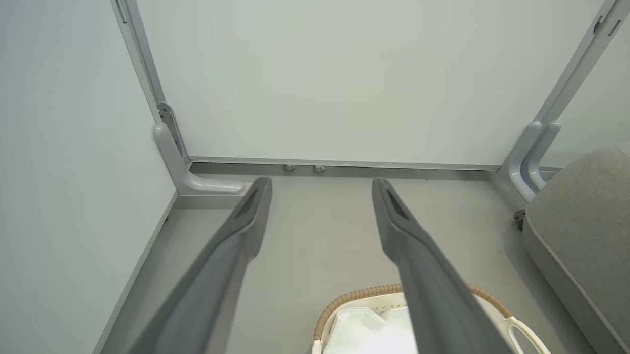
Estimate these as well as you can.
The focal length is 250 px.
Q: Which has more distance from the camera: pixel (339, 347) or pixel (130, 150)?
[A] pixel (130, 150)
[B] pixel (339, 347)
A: A
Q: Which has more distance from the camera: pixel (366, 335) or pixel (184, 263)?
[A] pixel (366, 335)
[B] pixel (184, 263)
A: B
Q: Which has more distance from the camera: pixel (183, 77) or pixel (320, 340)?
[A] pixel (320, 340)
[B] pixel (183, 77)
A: B
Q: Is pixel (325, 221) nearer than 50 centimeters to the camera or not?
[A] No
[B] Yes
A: A
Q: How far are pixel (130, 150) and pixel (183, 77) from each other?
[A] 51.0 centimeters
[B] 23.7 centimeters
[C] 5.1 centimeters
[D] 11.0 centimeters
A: B
